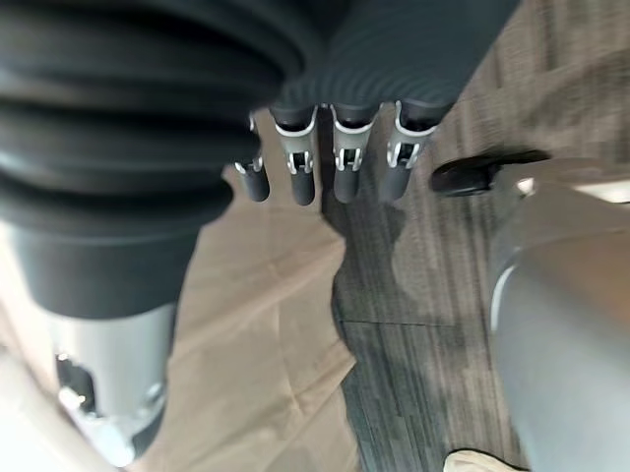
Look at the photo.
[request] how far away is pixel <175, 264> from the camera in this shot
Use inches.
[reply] Approx. 2.5 in
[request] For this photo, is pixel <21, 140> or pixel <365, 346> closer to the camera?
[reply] Pixel <21, 140>
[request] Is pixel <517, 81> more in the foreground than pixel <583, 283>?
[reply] No
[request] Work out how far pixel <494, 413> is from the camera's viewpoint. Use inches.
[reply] Approx. 28.5 in
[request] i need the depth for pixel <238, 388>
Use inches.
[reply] Approx. 17.0 in
